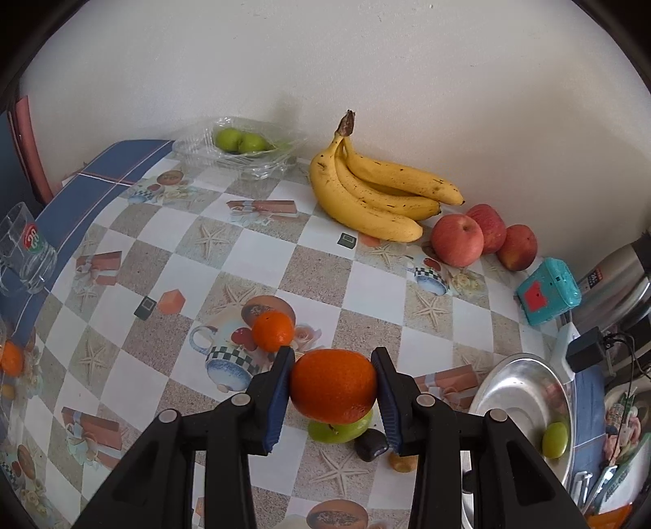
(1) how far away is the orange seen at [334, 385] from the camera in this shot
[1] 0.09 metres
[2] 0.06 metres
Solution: [1]
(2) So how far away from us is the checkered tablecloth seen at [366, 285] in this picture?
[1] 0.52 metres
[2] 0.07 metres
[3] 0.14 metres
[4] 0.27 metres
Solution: [4]
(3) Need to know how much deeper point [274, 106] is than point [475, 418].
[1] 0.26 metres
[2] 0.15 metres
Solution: [1]
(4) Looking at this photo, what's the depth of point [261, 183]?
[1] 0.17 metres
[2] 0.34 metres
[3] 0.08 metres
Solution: [2]
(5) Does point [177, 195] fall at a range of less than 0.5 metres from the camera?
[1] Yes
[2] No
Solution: [1]
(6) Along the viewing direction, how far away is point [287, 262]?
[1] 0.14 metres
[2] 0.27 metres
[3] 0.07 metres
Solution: [2]
